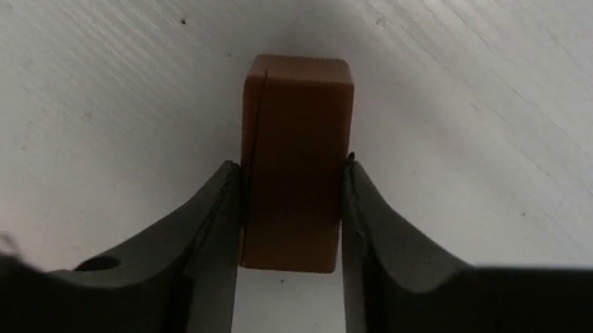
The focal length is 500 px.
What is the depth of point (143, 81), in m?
0.16
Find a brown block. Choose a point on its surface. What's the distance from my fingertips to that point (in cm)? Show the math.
Where the fingertips would meet: pixel (294, 172), depth ≈ 14.9 cm
Brown block: pixel (297, 97), depth ≈ 12.9 cm
Forward = object depth - fingertip depth = 12.9 - 14.9 = -2.0 cm
Right of the fingertips ≈ 0.1 cm
Down from the fingertips ≈ -2.2 cm
Distance = sqrt(forward^2 + right^2 + down^2) = sqrt((-2.0)^2 + 0.1^2 + (-2.2)^2) = 3.0 cm
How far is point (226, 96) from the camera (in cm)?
16.1
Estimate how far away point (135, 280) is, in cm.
6.1
